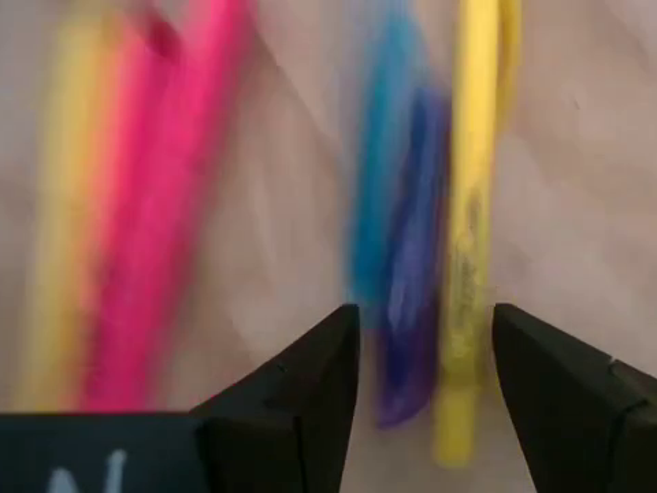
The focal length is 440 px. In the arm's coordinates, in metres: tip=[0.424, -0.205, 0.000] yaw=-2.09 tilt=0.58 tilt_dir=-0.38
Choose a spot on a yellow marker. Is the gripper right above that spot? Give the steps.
Yellow marker: pixel (468, 234)
Going straight down, the gripper lands at: (430, 327)
Error right in the image: about 0.010 m
Error up in the image: about 0.022 m
Image right, in the arm's axes = (cos(yaw), sin(yaw)) = (cos(-2.09), sin(-2.09)) = (-0.496, -0.868)
Image up, in the arm's axes = (-sin(yaw), cos(yaw)) = (0.868, -0.496)
Move = error right * image right + error up * image up = 0.010 * (-0.496, -0.868) + 0.022 * (0.868, -0.496) = (0.014, -0.020) m
Goal = tip + move = (0.424, -0.205) + (0.014, -0.020) = (0.438, -0.225) m
Distance to move = sqrt(0.014^2 + (-0.020)^2) = 0.024 m
Lined up (within 0.02 m)? 0.024 >= 0.02, so no
